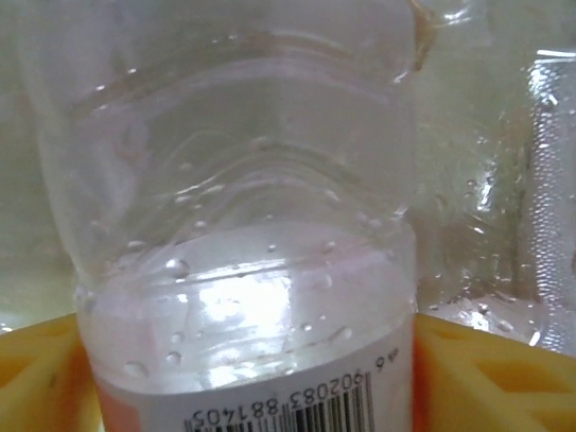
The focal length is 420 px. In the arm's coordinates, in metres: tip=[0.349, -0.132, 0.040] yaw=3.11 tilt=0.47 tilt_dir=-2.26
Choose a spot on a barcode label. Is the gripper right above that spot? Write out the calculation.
Barcode label: at (346, 411)
Spot straight below the gripper: (250, 307)
Gap right in the picture ≈ 0.004 m
Gap up in the picture ≈ -0.001 m
Picture right, in the arm's axes = (cos(yaw), sin(yaw)) = (cos(3.11), sin(3.11)) = (-1.000, 0.032)
Picture up, in the arm's axes = (-sin(yaw), cos(yaw)) = (-0.032, -1.000)
Move = gap right × picture right + gap up × picture up = 0.004 × (-1.000, 0.032) + (-0.001) × (-0.032, -1.000) = (-0.004, 0.001) m
Goal = tip + move = (0.349, -0.132) + (-0.004, 0.001) = (0.345, -0.131) m
Length of the move = √((-0.004)² + 0.001²) = 0.004 m
Lined up (within 0.02 m)? 0.004 < 0.02, so yes
